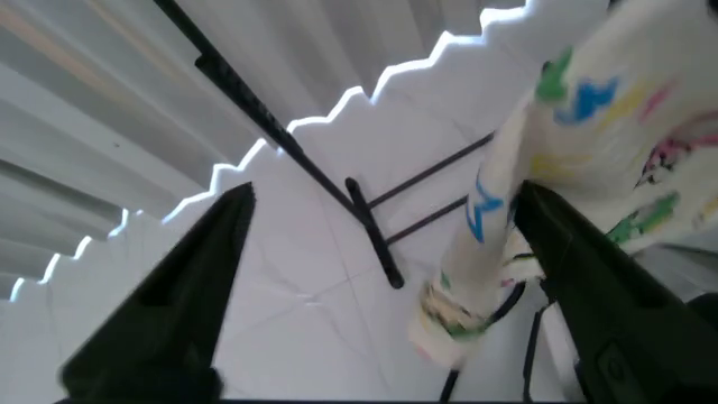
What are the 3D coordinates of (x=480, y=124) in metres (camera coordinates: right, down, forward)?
(0.392, -0.258, 1.160)

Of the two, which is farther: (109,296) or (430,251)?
(109,296)

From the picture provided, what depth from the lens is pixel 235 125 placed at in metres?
1.385

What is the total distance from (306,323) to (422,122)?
75.2 centimetres

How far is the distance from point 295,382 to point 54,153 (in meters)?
1.091

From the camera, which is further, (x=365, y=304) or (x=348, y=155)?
(x=348, y=155)

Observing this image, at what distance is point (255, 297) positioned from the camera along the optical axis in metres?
1.193

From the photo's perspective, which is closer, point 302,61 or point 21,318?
point 302,61

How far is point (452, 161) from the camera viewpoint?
3.725 feet

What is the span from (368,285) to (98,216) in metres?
1.207

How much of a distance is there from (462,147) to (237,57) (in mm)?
778

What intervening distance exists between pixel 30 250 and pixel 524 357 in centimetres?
192.7

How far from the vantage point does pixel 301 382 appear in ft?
3.352

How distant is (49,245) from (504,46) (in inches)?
78.36

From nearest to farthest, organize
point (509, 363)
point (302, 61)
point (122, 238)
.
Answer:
point (509, 363), point (302, 61), point (122, 238)

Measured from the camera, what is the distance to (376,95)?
136.6cm

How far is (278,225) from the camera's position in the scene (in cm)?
128.0

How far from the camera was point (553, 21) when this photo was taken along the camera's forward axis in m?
1.217

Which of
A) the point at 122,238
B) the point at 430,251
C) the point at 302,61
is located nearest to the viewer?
the point at 430,251

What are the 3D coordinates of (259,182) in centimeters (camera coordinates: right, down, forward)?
(-37.3, -8.6, 139.0)

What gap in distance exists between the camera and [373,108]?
1346 millimetres

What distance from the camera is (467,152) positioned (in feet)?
3.706

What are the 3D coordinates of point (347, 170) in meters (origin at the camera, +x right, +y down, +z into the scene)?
(-0.036, -0.121, 1.272)
